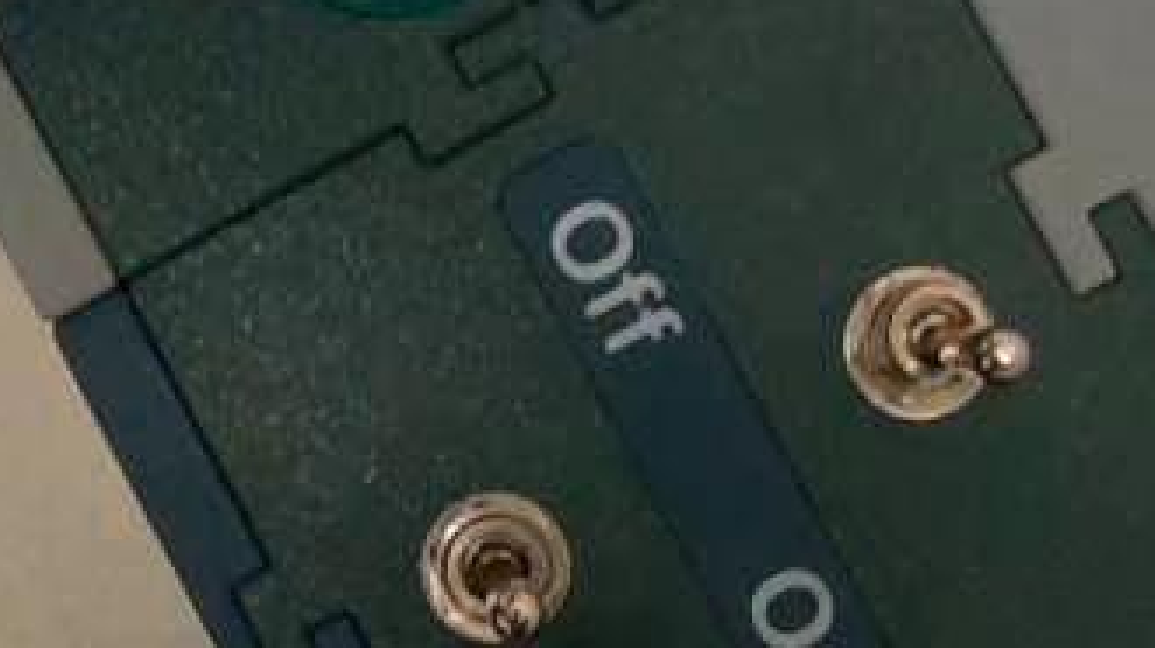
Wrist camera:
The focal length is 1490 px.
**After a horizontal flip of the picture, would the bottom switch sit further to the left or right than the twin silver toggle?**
right

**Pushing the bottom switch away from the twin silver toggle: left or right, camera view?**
left

